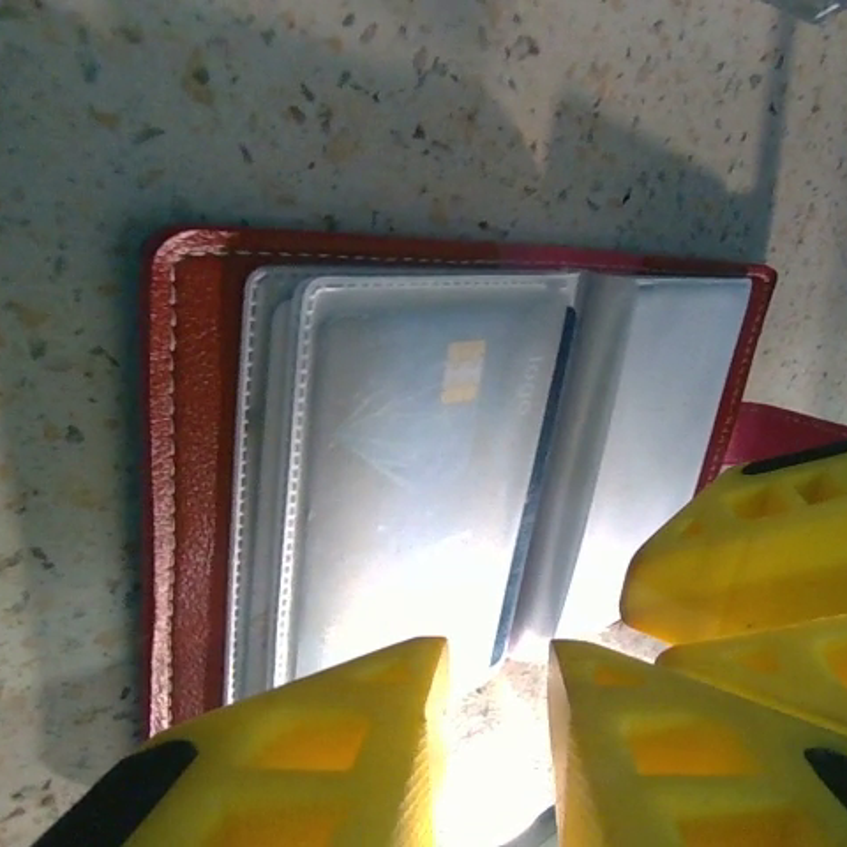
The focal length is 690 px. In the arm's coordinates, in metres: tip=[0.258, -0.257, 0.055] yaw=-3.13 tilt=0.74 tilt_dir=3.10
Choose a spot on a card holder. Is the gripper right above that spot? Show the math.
Card holder: pixel (189, 457)
Spot straight below the gripper: (360, 552)
Error right in the image: about -0.021 m
Error up in the image: about 0.026 m
Image right, in the arm's axes = (cos(yaw), sin(yaw)) = (cos(-3.13), sin(-3.13)) = (-1.000, -0.012)
Image up, in the arm's axes = (-sin(yaw), cos(yaw)) = (0.012, -1.000)
Move = error right * image right + error up * image up = -0.021 * (-1.000, -0.012) + 0.026 * (0.012, -1.000) = (0.021, -0.026) m
Goal = tip + move = (0.258, -0.257) + (0.021, -0.026) = (0.279, -0.283) m
Distance to move = sqrt(0.021^2 + (-0.026)^2) = 0.033 m
Lined up (within 0.02 m)? 0.033 >= 0.02, so no
